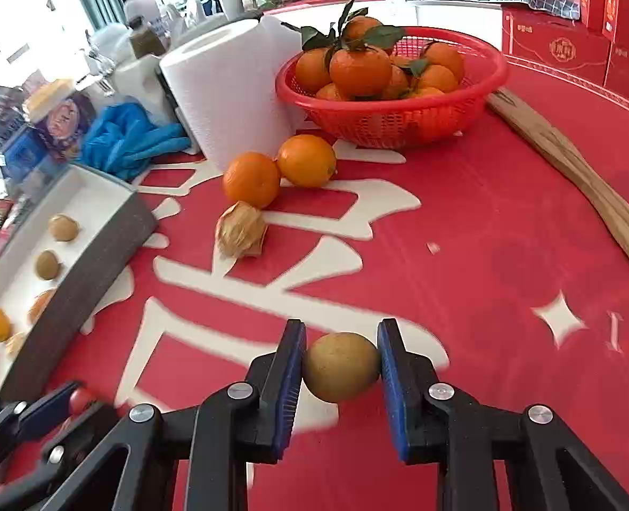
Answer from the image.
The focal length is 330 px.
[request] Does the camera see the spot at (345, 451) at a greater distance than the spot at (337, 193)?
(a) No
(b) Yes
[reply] (a) No
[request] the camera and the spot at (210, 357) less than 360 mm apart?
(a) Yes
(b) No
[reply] (a) Yes
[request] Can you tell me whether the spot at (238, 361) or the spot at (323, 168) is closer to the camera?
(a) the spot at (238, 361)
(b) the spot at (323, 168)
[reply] (a) the spot at (238, 361)
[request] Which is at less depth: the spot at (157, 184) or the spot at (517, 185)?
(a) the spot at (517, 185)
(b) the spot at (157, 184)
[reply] (a) the spot at (517, 185)
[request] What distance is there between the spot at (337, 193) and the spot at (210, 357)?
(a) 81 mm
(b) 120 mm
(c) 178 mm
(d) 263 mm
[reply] (b) 120 mm
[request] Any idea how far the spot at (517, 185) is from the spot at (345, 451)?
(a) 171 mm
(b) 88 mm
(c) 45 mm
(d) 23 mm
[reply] (a) 171 mm
